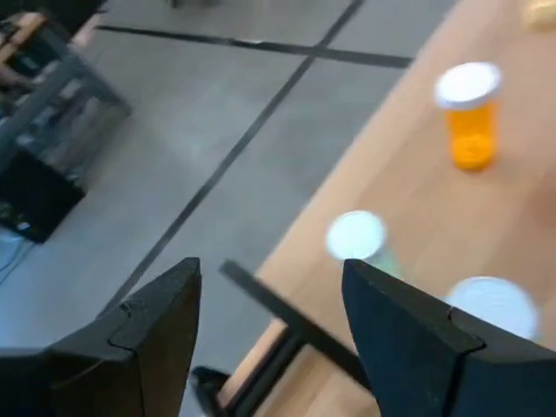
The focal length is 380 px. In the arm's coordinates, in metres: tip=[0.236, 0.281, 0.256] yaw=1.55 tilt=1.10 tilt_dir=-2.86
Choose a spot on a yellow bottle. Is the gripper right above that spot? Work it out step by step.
Yellow bottle: pixel (467, 86)
Going straight down, the gripper lands at: (385, 373)
Gap right in the image ≈ 0.082 m
Gap up in the image ≈ 0.107 m
Image right, in the arm's axes = (cos(yaw), sin(yaw)) = (cos(1.55), sin(1.55)) = (0.021, 1.000)
Image up, in the arm's axes = (-sin(yaw), cos(yaw)) = (-1.000, 0.021)
Move = gap right · image right + gap up · image up = 0.082 · (0.021, 1.000) + 0.107 · (-1.000, 0.021) = (-0.105, 0.084) m
Target = tip + move = (0.236, 0.281) + (-0.105, 0.084) = (0.131, 0.365) m
Length of the move = √((-0.105)² + 0.084²) = 0.134 m
Lined up (within 0.02 m)? 0.134 ≥ 0.02, so no
